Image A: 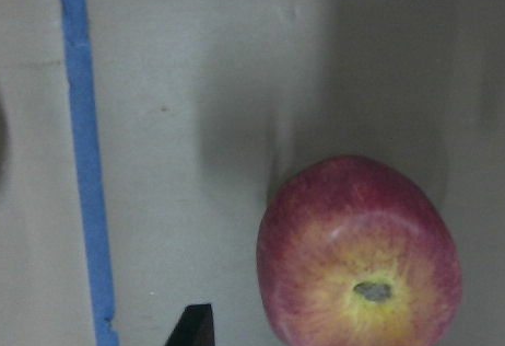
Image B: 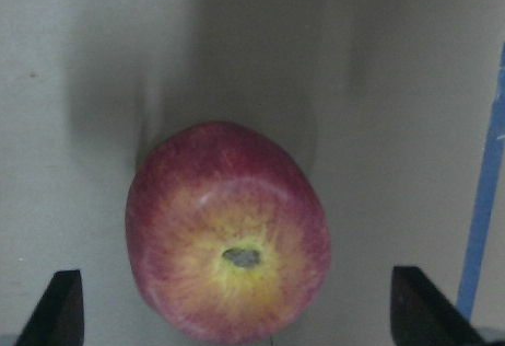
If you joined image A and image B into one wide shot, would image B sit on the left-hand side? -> No
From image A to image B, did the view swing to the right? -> Yes
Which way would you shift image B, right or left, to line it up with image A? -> Right
